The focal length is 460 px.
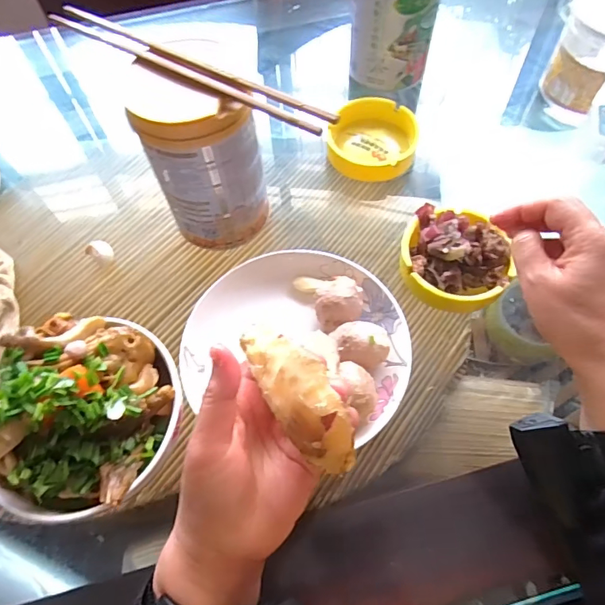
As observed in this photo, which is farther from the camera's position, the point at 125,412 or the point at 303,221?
the point at 303,221

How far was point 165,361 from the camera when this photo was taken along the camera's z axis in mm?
333

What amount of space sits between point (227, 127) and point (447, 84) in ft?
1.70

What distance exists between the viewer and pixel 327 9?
721 millimetres

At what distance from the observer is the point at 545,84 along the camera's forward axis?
1.748 feet

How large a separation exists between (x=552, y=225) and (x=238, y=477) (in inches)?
10.34

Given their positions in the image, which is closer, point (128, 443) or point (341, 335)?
point (128, 443)

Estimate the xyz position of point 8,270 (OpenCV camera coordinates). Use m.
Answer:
(-0.290, -0.031, 0.452)

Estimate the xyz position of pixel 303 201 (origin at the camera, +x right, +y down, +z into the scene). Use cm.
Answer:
(0.1, -12.9, 58.5)

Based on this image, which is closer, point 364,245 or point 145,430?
point 145,430

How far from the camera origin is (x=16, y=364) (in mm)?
294

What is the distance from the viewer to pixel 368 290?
1.332ft

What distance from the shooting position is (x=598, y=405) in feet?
0.97

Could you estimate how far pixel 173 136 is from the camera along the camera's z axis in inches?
13.44

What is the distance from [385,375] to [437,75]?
565mm

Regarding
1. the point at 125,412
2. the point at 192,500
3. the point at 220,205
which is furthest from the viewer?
the point at 220,205

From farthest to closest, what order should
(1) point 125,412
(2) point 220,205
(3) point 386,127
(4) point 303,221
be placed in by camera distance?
1. (4) point 303,221
2. (3) point 386,127
3. (2) point 220,205
4. (1) point 125,412

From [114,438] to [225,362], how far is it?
122mm

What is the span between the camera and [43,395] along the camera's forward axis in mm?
283

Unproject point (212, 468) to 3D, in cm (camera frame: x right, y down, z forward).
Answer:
(-4.7, 8.6, 23.9)

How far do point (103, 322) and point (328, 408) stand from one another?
7.90 inches

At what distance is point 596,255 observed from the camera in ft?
0.96

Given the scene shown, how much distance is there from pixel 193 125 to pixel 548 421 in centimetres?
32.2
